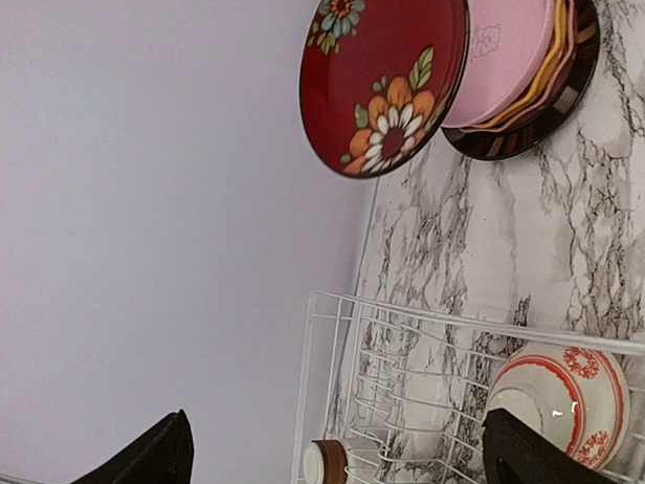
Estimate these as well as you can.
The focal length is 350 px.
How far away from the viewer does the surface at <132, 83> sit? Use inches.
17.5 in.
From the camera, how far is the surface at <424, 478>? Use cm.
33.8 cm.
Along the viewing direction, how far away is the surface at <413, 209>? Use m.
0.455 m.
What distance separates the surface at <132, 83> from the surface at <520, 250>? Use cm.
55.0 cm.
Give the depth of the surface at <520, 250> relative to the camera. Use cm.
28.4 cm.
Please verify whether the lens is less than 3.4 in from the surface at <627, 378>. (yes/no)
No.
